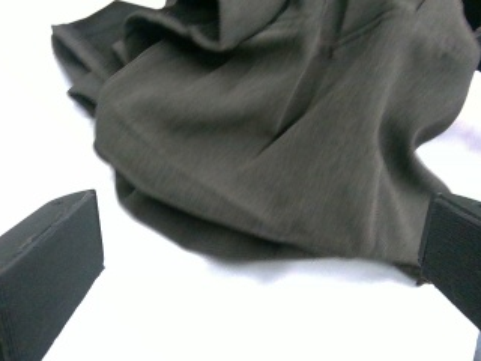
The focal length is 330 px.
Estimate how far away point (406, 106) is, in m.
0.17
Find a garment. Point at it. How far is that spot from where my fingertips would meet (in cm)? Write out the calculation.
Where the fingertips would meet: at (259, 202), depth ~ 11.4 cm
Garment: at (272, 101), depth ~ 18.7 cm
Ahead = object depth - fingertip depth = 18.7 - 11.4 = 7.3 cm
Right of the fingertips ~ 1.4 cm
Down from the fingertips ~ -5.3 cm
Total distance = sqrt(ahead**2 + right**2 + down**2) = sqrt(7.3**2 + 1.4**2 + (-5.3)**2) = 9.1 cm
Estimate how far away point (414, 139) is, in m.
0.17
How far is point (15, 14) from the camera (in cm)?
32.5
